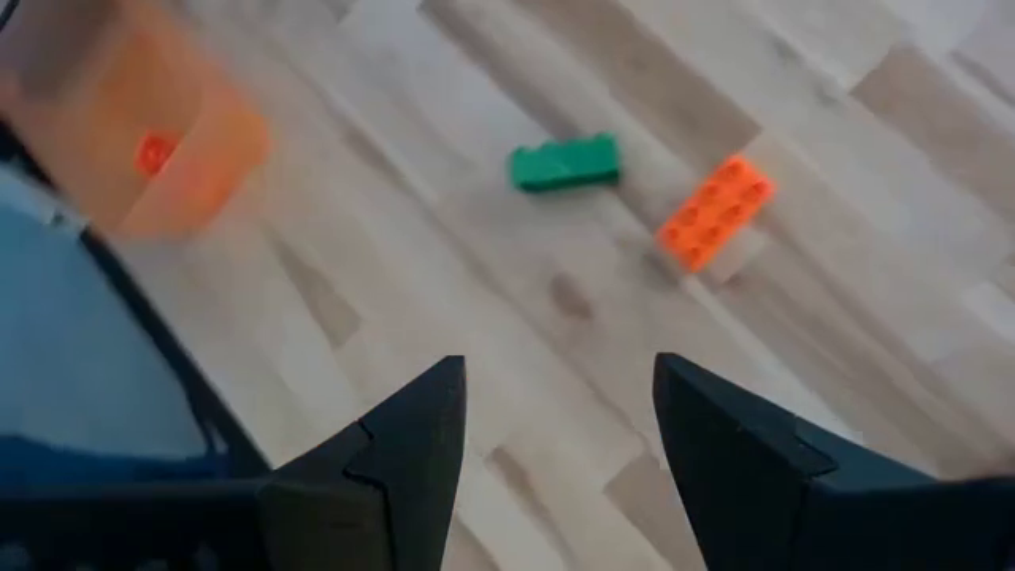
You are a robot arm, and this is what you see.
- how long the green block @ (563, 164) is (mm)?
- 66 millimetres, roughly.
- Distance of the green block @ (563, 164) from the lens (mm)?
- That's 308 millimetres.
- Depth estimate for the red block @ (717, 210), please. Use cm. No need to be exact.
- 29 centimetres or so.
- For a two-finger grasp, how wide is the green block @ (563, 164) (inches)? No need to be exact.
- Probably around 1 inch.
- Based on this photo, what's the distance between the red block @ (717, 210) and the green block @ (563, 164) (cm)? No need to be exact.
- My estimate is 9 centimetres.
